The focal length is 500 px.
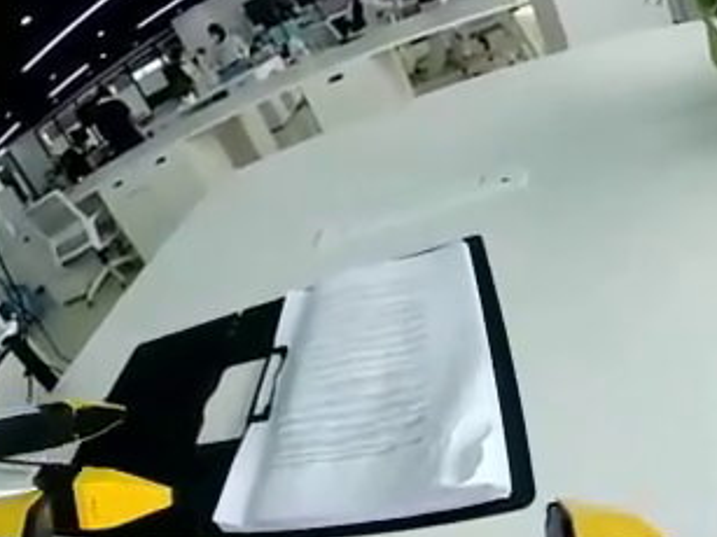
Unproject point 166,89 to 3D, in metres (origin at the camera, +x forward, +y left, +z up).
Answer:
(5.198, 2.176, 2.133)

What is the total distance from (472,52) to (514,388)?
4.547 meters

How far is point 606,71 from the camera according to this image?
2.613 feet

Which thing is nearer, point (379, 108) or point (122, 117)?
point (379, 108)

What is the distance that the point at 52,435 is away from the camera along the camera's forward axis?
0.247 m

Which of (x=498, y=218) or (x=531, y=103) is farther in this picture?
(x=531, y=103)

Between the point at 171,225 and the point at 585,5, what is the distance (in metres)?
2.793

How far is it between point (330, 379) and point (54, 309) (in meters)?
3.840

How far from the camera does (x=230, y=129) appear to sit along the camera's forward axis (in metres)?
3.312

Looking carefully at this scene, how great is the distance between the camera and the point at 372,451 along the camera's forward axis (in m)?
0.329

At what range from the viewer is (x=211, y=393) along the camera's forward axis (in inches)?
19.01

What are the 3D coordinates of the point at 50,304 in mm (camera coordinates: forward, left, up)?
(3424, 2480, -273)

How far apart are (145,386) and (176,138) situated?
2653 millimetres

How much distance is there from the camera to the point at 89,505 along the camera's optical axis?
0.624 feet

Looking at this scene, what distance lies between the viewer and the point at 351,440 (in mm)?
346

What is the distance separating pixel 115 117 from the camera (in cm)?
443.2

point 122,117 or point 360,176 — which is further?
point 122,117
